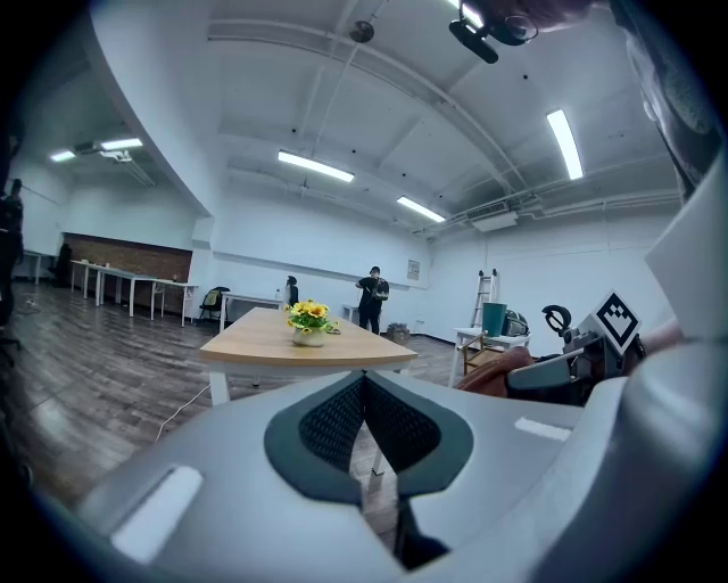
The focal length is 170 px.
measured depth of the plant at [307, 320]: 0.60 m
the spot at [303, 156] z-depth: 2.04 m
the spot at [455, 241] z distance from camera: 4.34 m
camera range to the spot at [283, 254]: 3.39 m
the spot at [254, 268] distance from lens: 3.19 m
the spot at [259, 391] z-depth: 1.27 m
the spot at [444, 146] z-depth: 2.14 m
